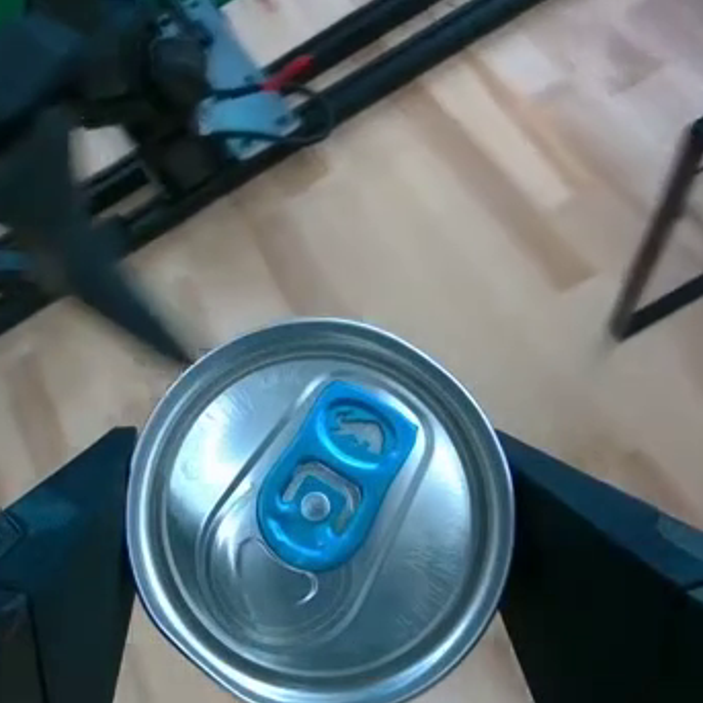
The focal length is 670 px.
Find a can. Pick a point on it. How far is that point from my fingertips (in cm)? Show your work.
Where the fingertips would meet: pixel (327, 468), depth ~ 10.9 cm
Can: pixel (320, 497), depth ~ 8.8 cm
Ahead = object depth - fingertip depth = 8.8 - 10.9 = -2.1 cm
Right of the fingertips ~ -0.3 cm
Down from the fingertips ~ 0.0 cm
Distance = sqrt(ahead**2 + right**2 + down**2) = sqrt((-2.1)**2 + (-0.3)**2 + 0.0**2) = 2.1 cm
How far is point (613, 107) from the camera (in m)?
0.441
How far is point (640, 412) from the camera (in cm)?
36.3
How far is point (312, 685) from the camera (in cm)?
8.4
